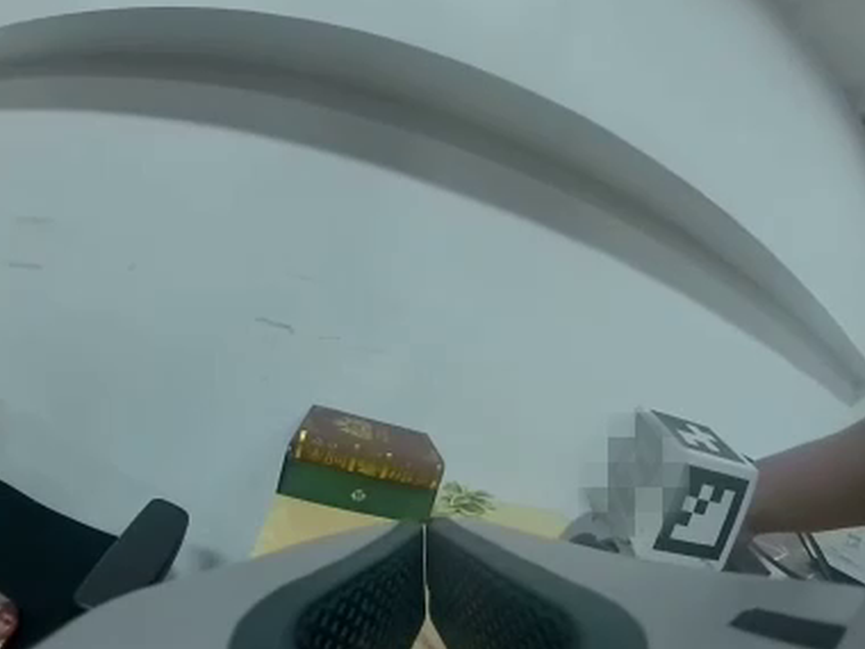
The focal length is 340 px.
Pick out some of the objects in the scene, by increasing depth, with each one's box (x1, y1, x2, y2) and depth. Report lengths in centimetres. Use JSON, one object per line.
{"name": "green and brown box", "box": [278, 405, 444, 521], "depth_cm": 46.9}
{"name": "potted plant", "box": [437, 480, 494, 517], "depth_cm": 51.2}

